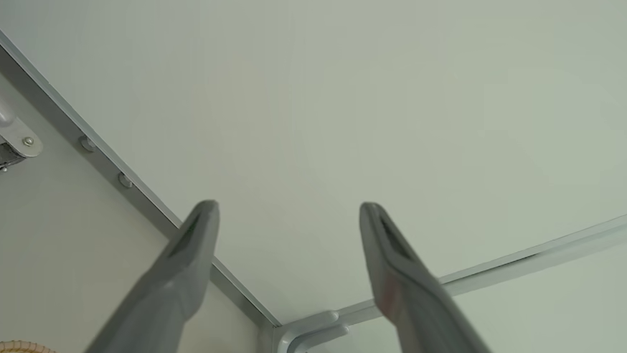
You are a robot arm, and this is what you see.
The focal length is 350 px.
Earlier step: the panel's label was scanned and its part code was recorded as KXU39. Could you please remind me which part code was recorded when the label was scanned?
The recorded part code was KXU39.
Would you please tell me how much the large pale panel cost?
Sorry, the photo can't show that.
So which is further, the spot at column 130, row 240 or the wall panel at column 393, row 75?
the spot at column 130, row 240
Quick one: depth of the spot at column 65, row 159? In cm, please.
61.6 cm
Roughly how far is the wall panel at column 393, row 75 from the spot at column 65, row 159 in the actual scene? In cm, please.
61.1 cm
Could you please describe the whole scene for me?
Two grey gripper fingers reach up from the bottom of the view in front of a large, plain, pale surface. Grey metal strips run along its edges and meet at a corner piece near the bottom. At the left edge there is part of a metal fitting with a screw, and a bit of something tan with a woven look shows in the lower left corner.
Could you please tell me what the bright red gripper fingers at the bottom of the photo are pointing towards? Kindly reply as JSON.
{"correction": "The gripper fingers are grey, not bright red.", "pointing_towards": "a plain pale panel with metal edging"}
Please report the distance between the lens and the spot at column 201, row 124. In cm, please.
61.2 cm
